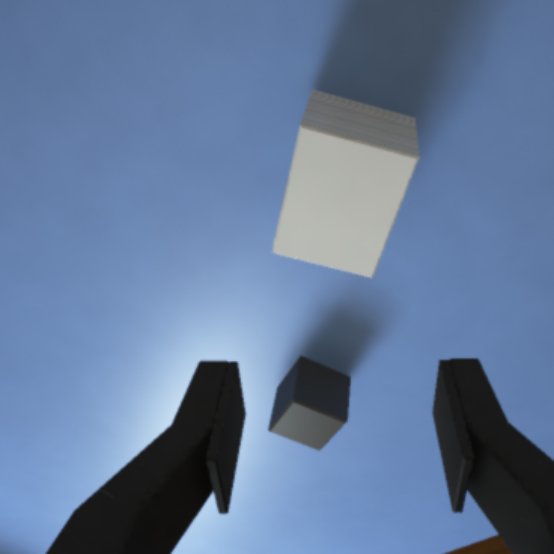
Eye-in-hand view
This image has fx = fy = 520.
Q1. How far should you strafe to line up with the box at (345, 184) in cm?
A1. right 0.3

Q2. Right or left: which way to slide the gripper toward the block at (310, 404)?
A2. left

Q3. Which direction, left or right, aligns the end effector with the spot at (502, 0)?
A3. right

